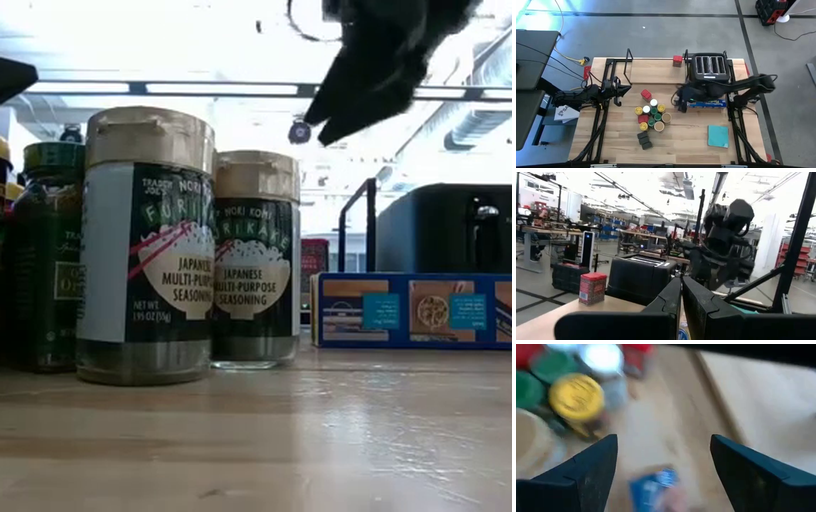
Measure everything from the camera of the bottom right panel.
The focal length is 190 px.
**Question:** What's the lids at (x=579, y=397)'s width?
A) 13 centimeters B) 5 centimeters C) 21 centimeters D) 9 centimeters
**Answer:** B

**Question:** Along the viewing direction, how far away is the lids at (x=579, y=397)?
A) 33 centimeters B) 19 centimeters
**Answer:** B

